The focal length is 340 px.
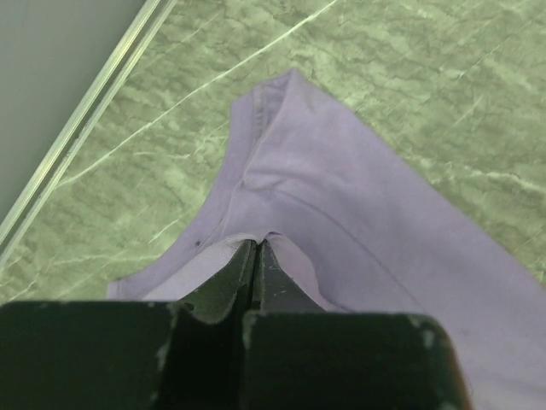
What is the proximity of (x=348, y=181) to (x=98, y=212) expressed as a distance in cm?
19.8

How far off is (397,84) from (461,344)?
19.2 cm

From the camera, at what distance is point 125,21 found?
26.7cm

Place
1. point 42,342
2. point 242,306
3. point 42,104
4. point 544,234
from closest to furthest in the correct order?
point 42,342
point 242,306
point 544,234
point 42,104

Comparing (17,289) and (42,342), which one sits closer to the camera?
(42,342)

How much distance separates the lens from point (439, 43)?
0.236 m

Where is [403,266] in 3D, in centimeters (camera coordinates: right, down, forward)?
(9.5, 4.3, 24.1)

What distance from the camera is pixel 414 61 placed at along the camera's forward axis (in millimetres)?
238

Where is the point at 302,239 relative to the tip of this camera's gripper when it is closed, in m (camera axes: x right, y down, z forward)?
(0.029, 0.006, 0.099)

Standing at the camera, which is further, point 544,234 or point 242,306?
point 544,234

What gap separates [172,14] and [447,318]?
307 millimetres

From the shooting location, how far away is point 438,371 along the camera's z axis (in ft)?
0.099

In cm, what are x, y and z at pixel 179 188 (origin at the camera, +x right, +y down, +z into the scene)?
(-7.1, -1.5, 25.9)

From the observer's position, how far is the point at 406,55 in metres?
0.238

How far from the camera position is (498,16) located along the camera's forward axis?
23.1 cm

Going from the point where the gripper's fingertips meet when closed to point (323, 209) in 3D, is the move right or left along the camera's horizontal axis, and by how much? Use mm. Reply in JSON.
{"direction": "right", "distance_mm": 44}

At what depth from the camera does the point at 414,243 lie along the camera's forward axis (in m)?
0.240

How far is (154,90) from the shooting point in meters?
0.260

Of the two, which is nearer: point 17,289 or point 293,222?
point 293,222

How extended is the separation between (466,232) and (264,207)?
0.477 feet

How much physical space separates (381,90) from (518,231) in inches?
5.44

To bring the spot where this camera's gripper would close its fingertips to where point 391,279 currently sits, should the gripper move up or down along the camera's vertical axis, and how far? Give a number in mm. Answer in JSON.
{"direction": "down", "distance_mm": 35}

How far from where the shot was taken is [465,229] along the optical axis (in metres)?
0.236

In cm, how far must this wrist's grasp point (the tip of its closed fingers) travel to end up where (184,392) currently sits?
10.8

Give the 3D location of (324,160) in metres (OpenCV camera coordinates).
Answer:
(0.039, -0.034, 0.246)

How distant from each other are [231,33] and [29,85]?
0.512 ft

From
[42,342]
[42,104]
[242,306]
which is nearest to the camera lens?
[42,342]
